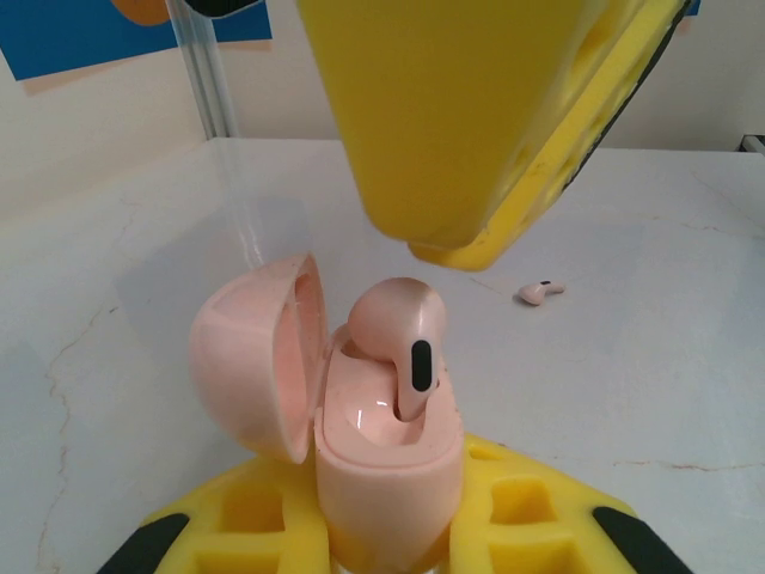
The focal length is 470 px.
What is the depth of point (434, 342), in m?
0.073
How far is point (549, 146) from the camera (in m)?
0.081
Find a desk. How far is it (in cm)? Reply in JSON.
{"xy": [669, 395], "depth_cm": 23.1}
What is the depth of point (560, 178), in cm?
9.2
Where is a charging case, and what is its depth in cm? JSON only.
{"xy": [389, 478], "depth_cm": 5.6}
